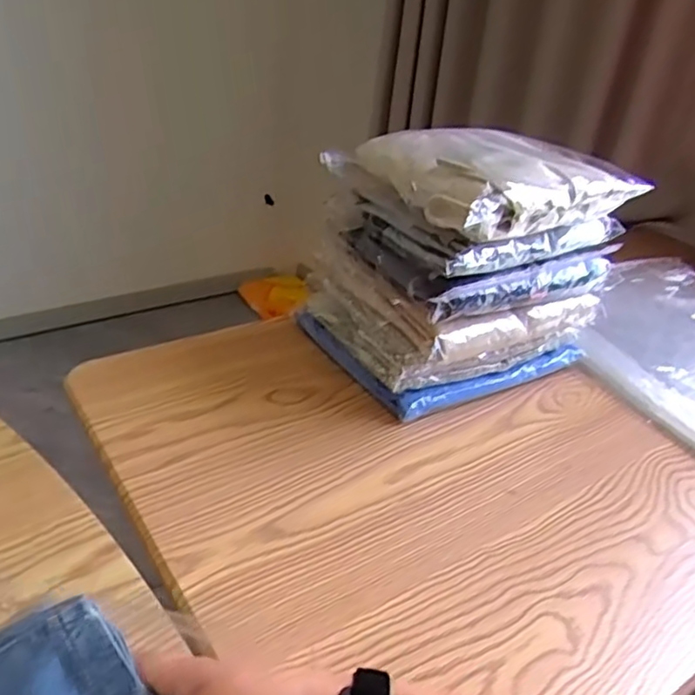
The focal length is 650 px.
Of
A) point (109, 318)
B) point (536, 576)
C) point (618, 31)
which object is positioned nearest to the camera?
point (536, 576)

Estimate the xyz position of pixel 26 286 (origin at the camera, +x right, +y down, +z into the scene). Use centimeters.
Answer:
(-113.1, -21.6, 229.0)

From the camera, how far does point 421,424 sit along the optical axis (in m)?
0.712

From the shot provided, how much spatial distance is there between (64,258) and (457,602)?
2.188 meters

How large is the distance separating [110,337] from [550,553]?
6.389 ft

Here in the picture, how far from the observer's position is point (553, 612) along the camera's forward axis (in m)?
0.511

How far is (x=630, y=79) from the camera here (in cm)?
117.7

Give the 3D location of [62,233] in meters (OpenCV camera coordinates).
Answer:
(-1.018, -0.406, 2.317)

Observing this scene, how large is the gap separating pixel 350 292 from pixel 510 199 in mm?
212

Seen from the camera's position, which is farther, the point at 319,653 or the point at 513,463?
the point at 513,463

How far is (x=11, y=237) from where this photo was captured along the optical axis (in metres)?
2.245

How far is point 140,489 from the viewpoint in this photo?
0.576 metres

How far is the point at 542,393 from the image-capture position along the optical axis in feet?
2.559

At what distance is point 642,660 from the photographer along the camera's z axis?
0.485 m

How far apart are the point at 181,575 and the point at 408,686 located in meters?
0.216

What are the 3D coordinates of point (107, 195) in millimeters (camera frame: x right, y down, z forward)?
(-893, -565, 2416)

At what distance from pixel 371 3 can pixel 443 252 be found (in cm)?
134.1

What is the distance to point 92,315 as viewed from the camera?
2212 mm

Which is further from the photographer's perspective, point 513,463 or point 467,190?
point 513,463

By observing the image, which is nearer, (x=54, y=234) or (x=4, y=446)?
(x=4, y=446)

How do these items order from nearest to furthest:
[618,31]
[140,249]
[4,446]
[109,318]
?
[4,446]
[618,31]
[109,318]
[140,249]

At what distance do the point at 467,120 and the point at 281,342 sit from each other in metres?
0.979

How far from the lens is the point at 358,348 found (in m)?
0.733
